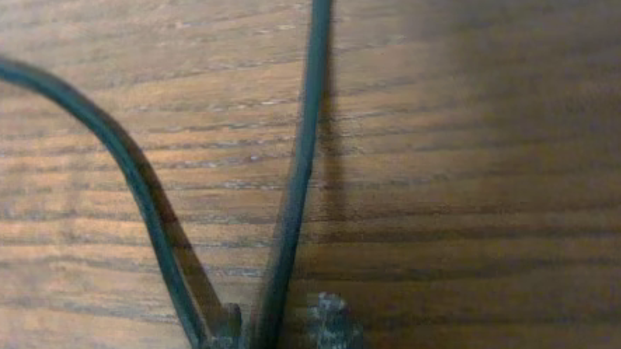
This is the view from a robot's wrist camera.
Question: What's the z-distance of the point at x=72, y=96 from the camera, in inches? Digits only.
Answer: 5.2

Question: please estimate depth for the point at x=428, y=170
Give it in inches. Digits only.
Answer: 4.4

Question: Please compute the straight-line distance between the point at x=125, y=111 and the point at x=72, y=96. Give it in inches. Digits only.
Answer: 0.8

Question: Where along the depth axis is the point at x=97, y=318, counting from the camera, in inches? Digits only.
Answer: 4.4

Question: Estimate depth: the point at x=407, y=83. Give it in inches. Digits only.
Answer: 4.6

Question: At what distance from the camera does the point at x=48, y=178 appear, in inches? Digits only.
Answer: 4.9

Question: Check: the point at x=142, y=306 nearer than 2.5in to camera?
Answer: No.

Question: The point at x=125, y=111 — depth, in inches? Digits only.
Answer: 5.0

